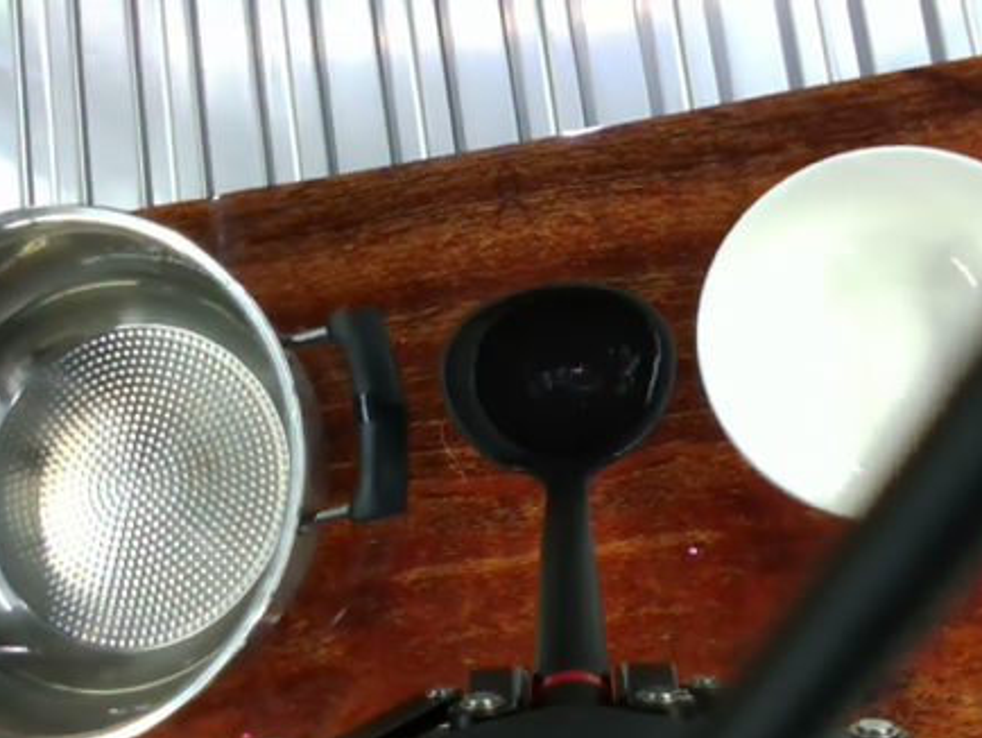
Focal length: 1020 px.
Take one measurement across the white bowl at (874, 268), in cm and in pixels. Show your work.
Actual span ≈ 17.5 cm
Edges: (741, 451), (954, 155)
Span in pixels = √((954 − 741)² + (451 − 155)²) = 365 px
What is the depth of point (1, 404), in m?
0.62
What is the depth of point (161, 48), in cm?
65.6
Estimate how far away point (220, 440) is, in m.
0.60
